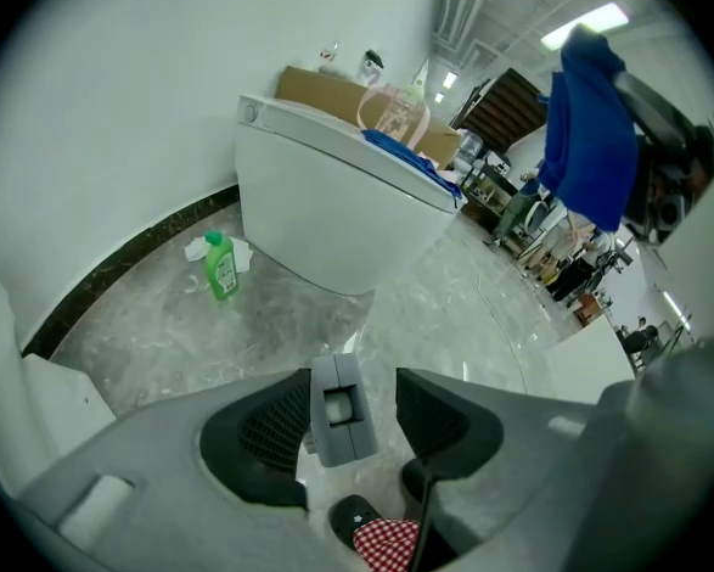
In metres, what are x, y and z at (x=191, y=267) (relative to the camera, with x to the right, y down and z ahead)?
(-0.557, -0.061, 0.498)

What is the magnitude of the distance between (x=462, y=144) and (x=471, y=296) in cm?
369.4

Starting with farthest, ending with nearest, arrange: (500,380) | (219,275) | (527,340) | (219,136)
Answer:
(527,340) → (500,380) → (219,136) → (219,275)

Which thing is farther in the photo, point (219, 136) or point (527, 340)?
point (527, 340)

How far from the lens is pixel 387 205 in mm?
386

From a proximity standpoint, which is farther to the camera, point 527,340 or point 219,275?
point 527,340

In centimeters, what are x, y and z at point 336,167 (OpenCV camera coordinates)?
(-4.5, -25.6, 35.5)

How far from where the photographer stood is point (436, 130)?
529 millimetres

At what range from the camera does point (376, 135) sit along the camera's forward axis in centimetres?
37.6

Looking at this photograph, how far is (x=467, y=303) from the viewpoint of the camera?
39.07 inches

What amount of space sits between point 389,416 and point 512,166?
474.0 cm

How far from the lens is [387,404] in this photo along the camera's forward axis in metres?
0.482

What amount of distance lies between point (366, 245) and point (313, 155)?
0.254m

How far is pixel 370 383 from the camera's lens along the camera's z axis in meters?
0.508

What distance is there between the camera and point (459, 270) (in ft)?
4.033

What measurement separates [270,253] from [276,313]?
9.24 inches

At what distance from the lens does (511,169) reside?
271.8 cm

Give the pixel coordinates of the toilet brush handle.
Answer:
(338, 422)
